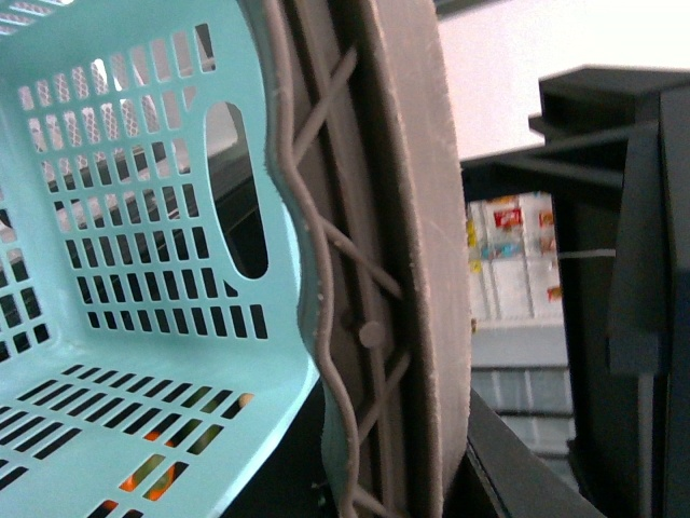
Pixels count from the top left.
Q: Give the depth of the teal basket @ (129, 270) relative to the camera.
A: 11.9 inches.
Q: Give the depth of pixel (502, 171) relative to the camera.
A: 23.8 inches.
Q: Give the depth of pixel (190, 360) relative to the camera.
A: 11.8 inches.
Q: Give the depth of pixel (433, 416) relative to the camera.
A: 2.6 inches.
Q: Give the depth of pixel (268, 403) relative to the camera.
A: 9.9 inches.
